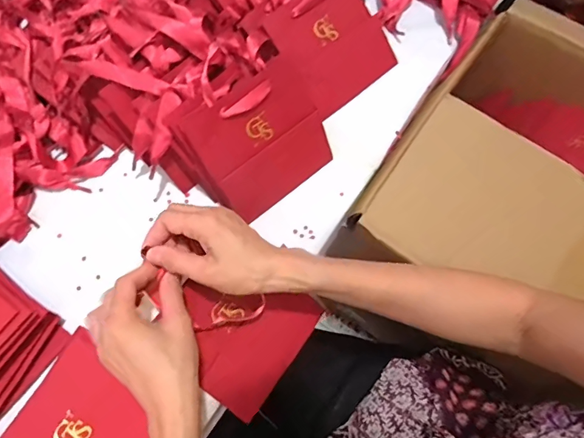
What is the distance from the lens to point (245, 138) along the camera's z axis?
44.3cm

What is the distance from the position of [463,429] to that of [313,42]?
464 millimetres

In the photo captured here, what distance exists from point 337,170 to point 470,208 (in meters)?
0.18

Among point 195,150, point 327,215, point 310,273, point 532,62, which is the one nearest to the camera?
point 310,273

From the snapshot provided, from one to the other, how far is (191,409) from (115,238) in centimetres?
22.6

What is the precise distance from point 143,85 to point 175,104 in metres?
0.04

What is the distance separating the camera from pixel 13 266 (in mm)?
443

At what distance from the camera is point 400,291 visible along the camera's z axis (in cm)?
37.1

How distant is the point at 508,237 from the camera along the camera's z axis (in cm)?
54.9

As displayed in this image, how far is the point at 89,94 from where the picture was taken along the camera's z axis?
1.489 feet

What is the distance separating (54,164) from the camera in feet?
1.53

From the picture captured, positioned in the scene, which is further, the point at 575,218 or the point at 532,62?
the point at 532,62

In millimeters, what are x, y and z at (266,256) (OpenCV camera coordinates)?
(-22, 32, 360)

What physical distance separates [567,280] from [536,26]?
352 millimetres

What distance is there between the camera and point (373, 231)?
1.605 feet

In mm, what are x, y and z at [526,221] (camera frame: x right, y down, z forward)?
(284, 3, 534)

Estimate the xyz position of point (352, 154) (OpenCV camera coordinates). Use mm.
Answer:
(75, -80, 537)

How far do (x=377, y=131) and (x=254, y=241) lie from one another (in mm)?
261

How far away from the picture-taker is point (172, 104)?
0.42m

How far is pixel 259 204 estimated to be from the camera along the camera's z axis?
46.4cm

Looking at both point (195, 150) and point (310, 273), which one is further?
point (195, 150)

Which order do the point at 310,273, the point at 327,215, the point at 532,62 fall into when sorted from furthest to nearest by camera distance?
the point at 532,62 → the point at 327,215 → the point at 310,273

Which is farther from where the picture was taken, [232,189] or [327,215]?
[327,215]
